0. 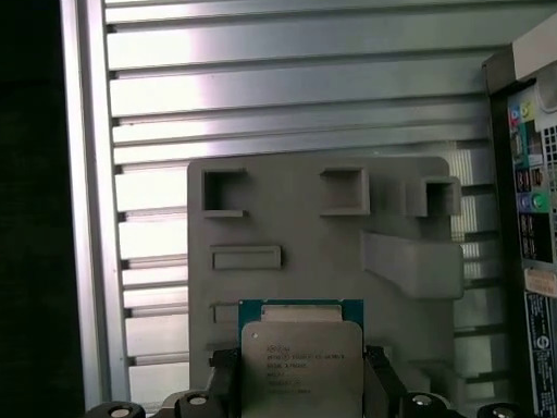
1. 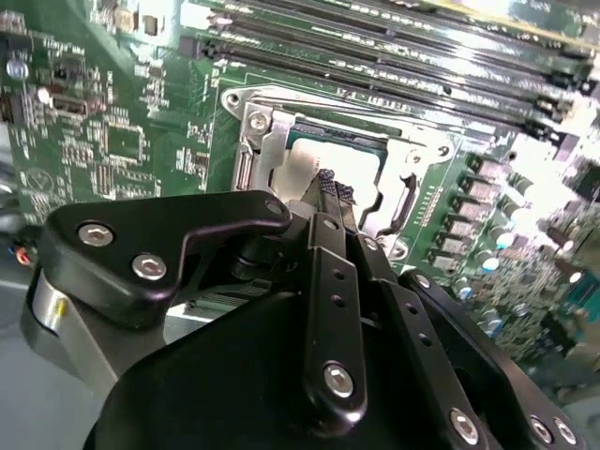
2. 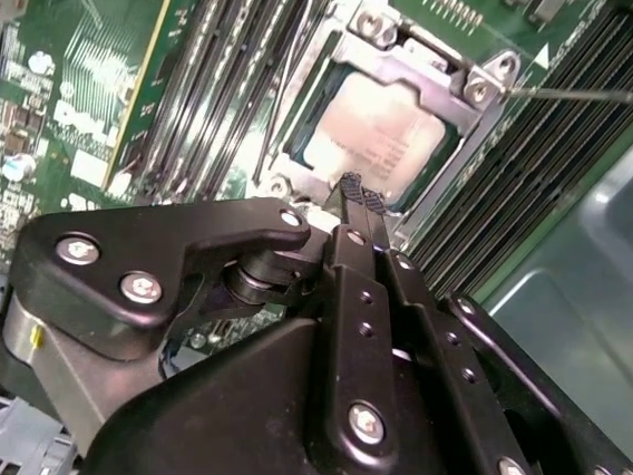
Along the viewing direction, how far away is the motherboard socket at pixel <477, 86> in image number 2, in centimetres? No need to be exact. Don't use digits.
sixteen centimetres

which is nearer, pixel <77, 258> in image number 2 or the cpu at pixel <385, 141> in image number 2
pixel <77, 258> in image number 2

